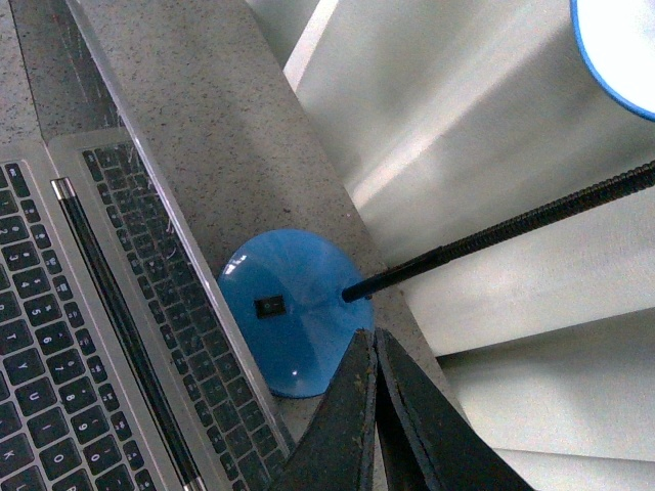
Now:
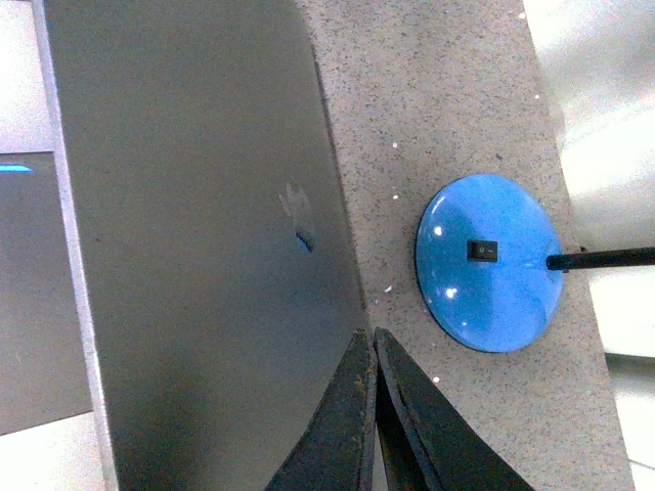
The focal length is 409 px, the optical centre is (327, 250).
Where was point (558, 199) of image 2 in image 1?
[355, 233]
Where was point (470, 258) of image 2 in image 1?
[260, 316]
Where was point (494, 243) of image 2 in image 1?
[278, 297]
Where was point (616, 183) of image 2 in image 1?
[393, 208]
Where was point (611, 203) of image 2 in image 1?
[397, 225]
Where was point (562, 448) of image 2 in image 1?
hidden
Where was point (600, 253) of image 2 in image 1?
[373, 278]
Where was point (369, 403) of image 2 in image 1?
on the gripper
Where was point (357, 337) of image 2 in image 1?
on the gripper
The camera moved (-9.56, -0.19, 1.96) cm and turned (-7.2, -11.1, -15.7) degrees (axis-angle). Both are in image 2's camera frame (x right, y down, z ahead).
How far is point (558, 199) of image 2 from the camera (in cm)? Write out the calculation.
Same point in image 1: (355, 233)
Lens distortion: small
Corrected for the turn = (355, 233) rotated by (7.2, 11.1, 15.7) degrees = (448, 200)
Shift in x = 448 - 558 = -110 px
Pixels from centre = 448 - 327 = 121 px
Depth = (focal length × move right - pixels from centre × move ahead) / shift = (409 × (-9.56) - 121 × 1.96) / (-110) = (-3910.04 - 237.16) / (-110) = -4147.2 / (-110) = 37.7 cm
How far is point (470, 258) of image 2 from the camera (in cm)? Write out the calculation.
Same point in image 1: (260, 316)
Lens distortion: small
Corrected for the turn = (260, 316) rotated by (7.2, 11.1, 15.7) degrees = (331, 255)
Shift in x = 331 - 470 = -139 px
Pixels from centre = 331 - 327 = 4 px
Depth = (focal length × move right - pixels from centre × move ahead) / shift = (409 × (-9.56) - 4 × 1.96) / (-139) = (-3910.04 - 7.84) / (-139) = -3917.88 / (-139) = 28.2 cm
